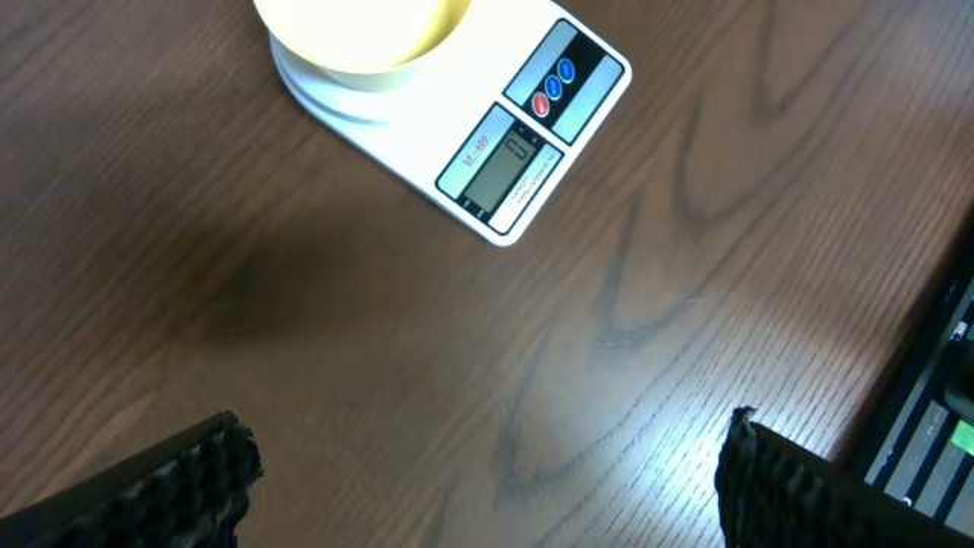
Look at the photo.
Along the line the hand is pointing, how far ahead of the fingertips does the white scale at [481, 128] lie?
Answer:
0.248 meters
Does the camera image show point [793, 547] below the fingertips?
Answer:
yes
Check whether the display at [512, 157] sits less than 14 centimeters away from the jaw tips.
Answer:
no
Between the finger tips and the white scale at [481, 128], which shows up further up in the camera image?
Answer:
the white scale at [481, 128]
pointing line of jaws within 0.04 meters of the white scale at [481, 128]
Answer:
yes
